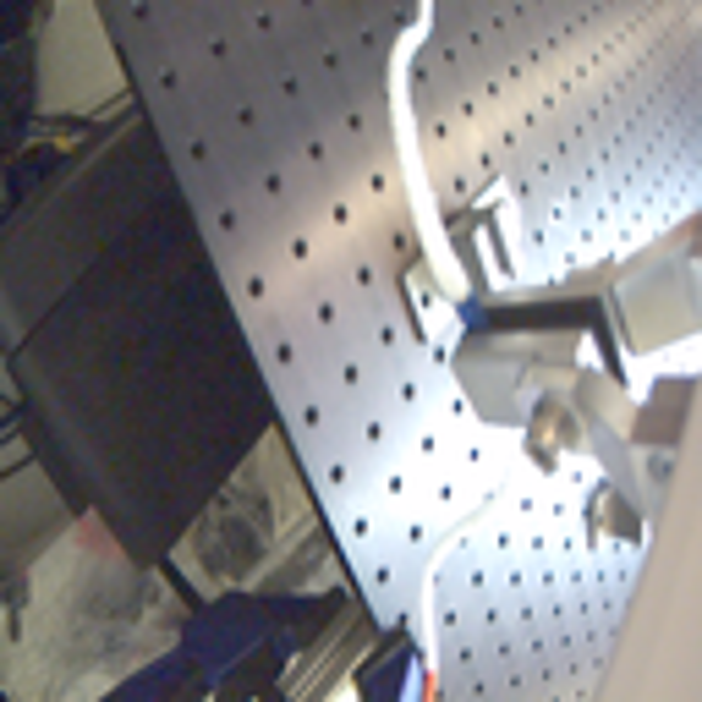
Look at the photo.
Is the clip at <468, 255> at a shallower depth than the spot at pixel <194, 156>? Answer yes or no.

no

